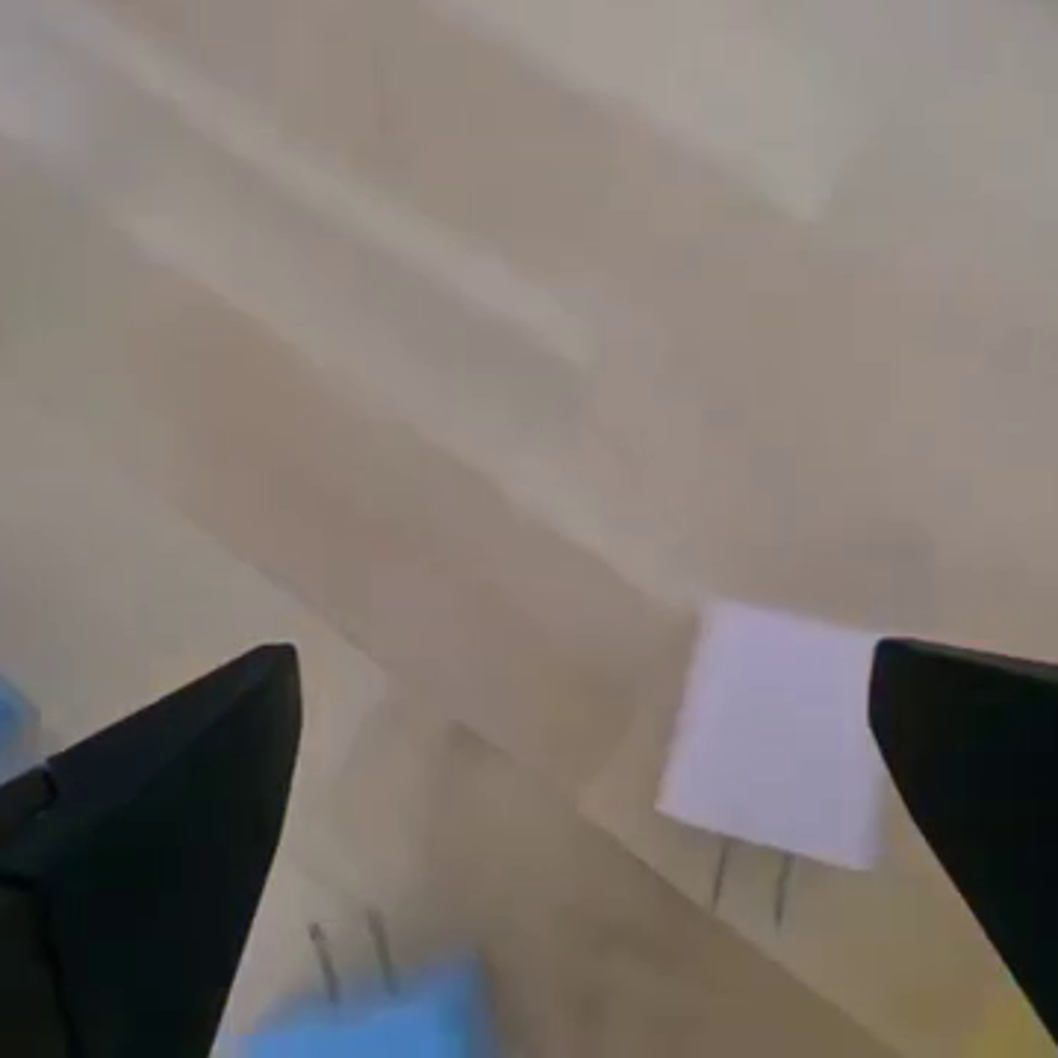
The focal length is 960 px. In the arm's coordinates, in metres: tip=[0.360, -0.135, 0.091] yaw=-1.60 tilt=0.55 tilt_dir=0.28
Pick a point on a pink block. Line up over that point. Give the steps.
Pink block: at (776, 732)
Where the gripper would land: (643, 684)
Error right in the image ≈ 0.026 m
Error up in the image ≈ -0.008 m
Image right, in the arm's axes = (cos(yaw), sin(yaw)) = (cos(-1.60), sin(-1.60)) = (-0.029, -1.000)
Image up, in the arm's axes = (-sin(yaw), cos(yaw)) = (1.000, -0.029)
Move = error right · image right + error up · image up = 0.026 · (-0.029, -1.000) + (-0.008) · (1.000, -0.029) = (-0.009, -0.026) m
Goal = tip + move = (0.360, -0.135) + (-0.009, -0.026) = (0.351, -0.161) m
Distance to move = √((-0.009)² + (-0.026)²) = 0.028 m
Already lined up (within 0.02 m)? 0.028 ≥ 0.02, so no
